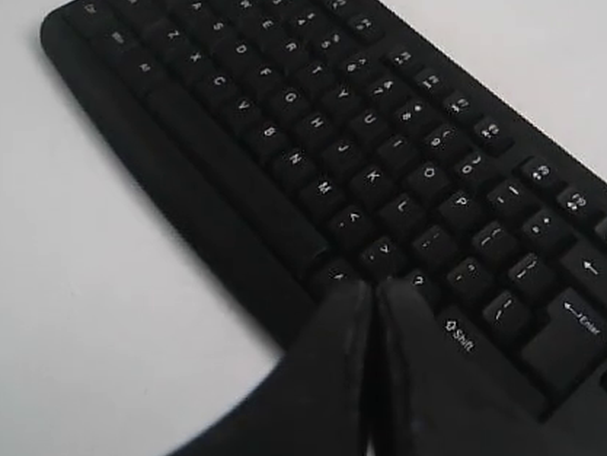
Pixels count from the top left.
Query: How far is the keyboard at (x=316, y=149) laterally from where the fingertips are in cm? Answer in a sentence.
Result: The arm's lateral step to align the jaws with the keyboard is 1.9 cm left.
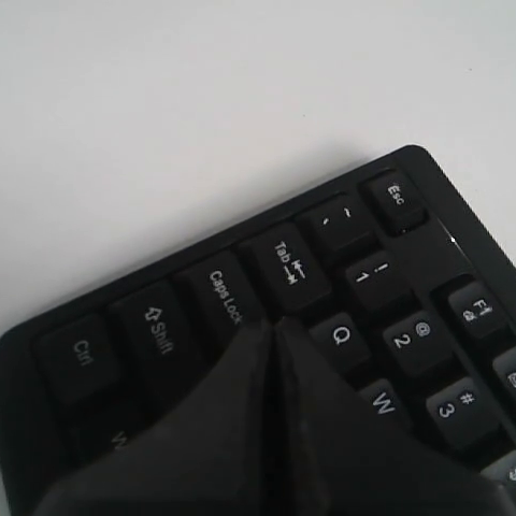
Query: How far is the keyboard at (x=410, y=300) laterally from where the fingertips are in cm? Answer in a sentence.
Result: The arm's lateral step to align the jaws with the keyboard is 3.7 cm right.
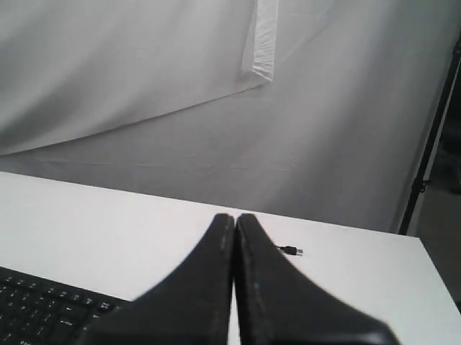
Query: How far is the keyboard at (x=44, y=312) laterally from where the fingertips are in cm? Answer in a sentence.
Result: The arm's lateral step to align the jaws with the keyboard is 23.0 cm left.
